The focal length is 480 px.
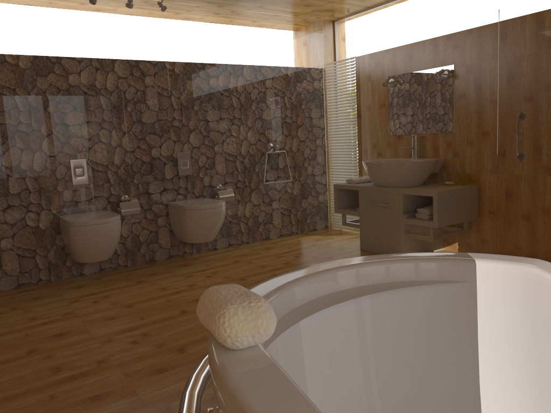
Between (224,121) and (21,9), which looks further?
(224,121)

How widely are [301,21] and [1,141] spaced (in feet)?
9.69

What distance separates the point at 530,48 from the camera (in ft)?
8.57

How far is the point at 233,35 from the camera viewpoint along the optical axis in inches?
172

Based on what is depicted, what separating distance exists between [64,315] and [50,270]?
0.87 meters

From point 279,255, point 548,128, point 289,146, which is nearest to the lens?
point 548,128

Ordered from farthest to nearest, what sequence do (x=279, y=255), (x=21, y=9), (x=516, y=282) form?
(x=279, y=255) → (x=21, y=9) → (x=516, y=282)

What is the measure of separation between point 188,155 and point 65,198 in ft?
3.53

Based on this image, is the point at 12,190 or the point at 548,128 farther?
the point at 12,190

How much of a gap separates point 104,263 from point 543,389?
3.47m

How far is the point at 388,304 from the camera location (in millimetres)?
1196

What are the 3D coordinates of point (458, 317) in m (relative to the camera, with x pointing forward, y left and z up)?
(1.18, -0.45, -0.28)

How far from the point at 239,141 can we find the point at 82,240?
175 cm

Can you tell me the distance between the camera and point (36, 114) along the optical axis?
354 centimetres

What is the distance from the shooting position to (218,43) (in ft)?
14.1

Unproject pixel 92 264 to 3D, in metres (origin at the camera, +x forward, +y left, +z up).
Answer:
(3.86, 1.48, -0.47)

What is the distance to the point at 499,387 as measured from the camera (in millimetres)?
1149

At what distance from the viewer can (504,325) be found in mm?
1136

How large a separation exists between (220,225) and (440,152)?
1.93 meters

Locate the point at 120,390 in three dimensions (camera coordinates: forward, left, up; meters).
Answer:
(2.00, 0.65, -0.77)

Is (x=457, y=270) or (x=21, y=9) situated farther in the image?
(x=21, y=9)

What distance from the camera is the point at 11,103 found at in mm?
3443

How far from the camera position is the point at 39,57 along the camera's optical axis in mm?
3516
